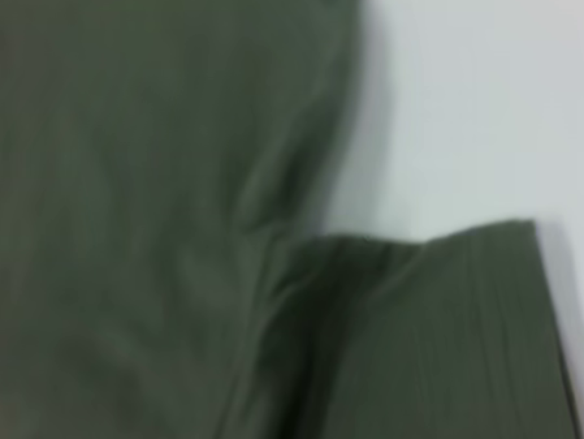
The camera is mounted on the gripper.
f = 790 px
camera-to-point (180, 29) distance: 13 in
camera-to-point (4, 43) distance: 15 in
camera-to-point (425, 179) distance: 10 in
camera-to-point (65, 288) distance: 12 in
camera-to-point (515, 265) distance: 9 in
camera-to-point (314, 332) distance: 10 in
